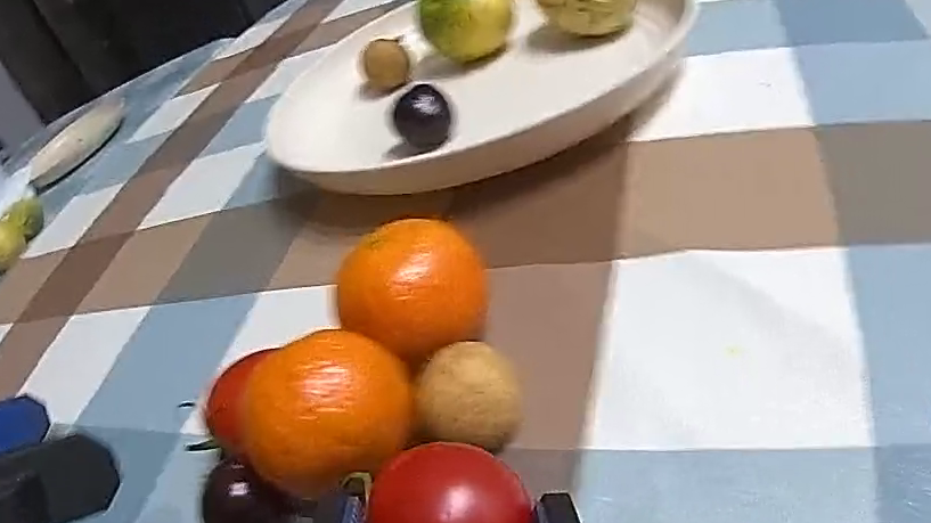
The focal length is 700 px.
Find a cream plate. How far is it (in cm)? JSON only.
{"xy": [351, 125], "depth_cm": 32.7}
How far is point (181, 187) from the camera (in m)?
0.376
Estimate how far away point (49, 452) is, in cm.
13.3
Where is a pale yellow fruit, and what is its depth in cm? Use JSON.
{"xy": [471, 383], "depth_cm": 16.0}
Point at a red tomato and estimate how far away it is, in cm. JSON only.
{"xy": [446, 512], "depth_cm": 12.3}
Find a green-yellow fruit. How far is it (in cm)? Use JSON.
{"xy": [465, 7], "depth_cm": 30.1}
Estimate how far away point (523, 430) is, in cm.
17.2
